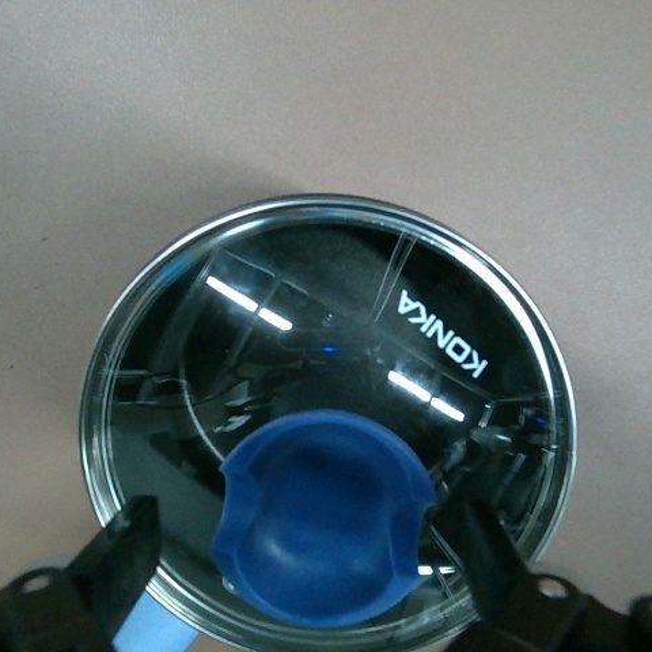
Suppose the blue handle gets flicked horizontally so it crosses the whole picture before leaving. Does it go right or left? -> right
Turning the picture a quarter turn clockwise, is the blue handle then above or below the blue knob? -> above
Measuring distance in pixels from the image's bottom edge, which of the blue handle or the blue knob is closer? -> the blue handle
